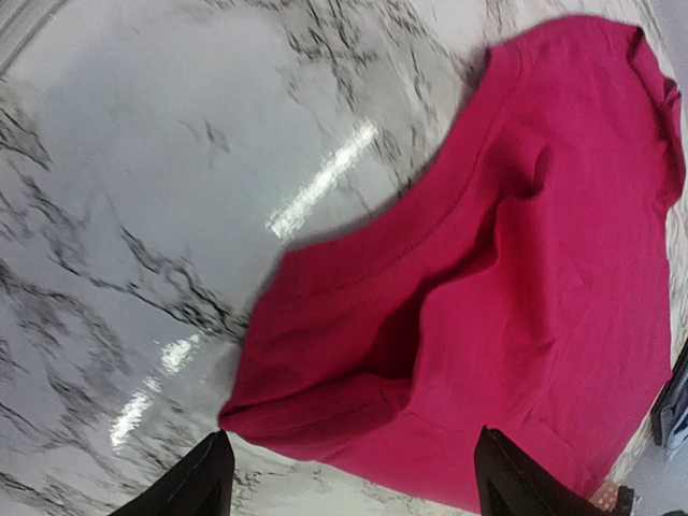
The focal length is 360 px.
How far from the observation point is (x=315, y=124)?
13.7 centimetres

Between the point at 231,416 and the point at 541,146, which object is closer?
the point at 231,416

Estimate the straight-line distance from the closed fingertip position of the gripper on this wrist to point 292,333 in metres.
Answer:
0.062

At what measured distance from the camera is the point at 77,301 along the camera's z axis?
115mm

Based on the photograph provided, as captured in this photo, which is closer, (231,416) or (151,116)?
(151,116)

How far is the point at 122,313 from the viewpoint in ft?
0.407

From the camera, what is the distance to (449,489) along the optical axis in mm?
223

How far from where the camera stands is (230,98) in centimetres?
12.1

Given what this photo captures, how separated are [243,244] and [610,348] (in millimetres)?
348

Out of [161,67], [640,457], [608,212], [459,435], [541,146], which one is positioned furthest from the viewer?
[640,457]

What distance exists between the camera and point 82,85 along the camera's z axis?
9.7cm

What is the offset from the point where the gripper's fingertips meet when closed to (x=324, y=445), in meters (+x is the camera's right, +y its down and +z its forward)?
(-0.013, 0.027, 0.056)

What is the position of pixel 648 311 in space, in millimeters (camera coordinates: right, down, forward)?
(350, 54, 324)

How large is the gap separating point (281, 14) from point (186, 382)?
158 millimetres

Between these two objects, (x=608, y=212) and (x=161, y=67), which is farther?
(x=608, y=212)

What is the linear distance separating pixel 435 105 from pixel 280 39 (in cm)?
7.7

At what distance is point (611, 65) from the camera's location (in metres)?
0.192

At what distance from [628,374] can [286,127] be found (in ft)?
1.519

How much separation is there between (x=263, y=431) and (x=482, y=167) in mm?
157

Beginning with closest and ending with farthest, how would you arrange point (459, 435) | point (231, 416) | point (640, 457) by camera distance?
point (231, 416) < point (459, 435) < point (640, 457)

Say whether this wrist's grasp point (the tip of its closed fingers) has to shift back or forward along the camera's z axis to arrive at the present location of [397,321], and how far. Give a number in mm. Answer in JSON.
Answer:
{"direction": "forward", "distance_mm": 68}

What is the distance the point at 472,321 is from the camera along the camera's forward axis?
183 mm

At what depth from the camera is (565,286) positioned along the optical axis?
8.94 inches

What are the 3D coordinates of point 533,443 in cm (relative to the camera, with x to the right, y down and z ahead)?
(16.5, 16.0, 27.2)

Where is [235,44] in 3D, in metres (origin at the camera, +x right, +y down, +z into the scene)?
(-0.044, -0.084, 0.116)

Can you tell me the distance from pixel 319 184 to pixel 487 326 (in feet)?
0.391

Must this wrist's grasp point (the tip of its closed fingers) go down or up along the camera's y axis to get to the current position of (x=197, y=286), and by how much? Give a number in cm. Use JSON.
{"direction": "up", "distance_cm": 4.5}
